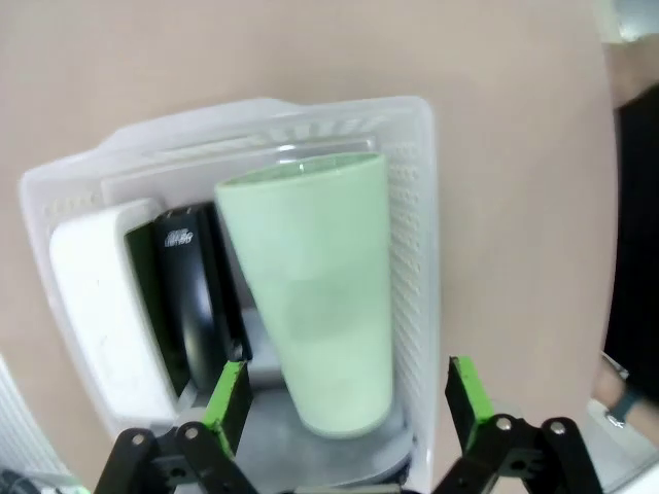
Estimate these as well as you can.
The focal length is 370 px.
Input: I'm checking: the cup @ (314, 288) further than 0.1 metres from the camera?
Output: Yes
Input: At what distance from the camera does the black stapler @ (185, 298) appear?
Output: 0.213 metres
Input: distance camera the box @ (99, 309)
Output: 0.179 metres
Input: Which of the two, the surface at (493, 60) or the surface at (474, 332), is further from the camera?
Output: The surface at (474, 332)
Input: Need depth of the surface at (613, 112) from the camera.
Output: 0.241 metres
